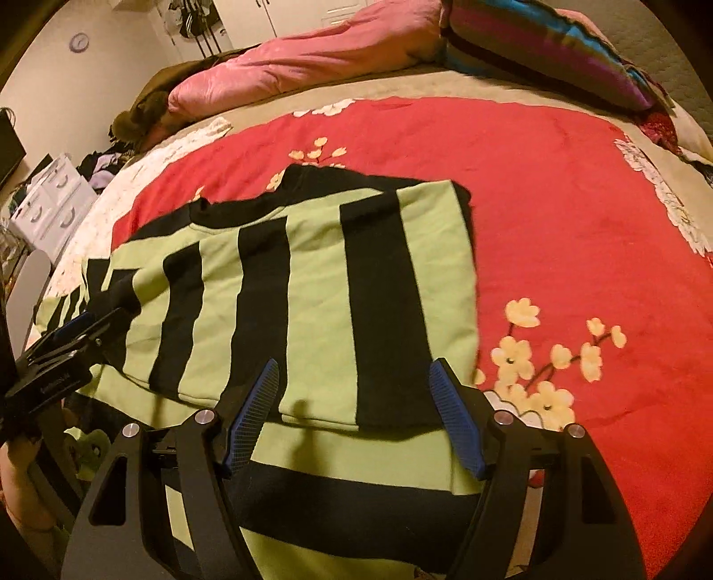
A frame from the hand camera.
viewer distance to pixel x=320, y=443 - 124 millimetres
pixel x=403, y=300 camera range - 160 millimetres
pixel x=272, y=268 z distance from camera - 201 millimetres
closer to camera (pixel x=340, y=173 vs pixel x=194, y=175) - pixel x=340, y=173
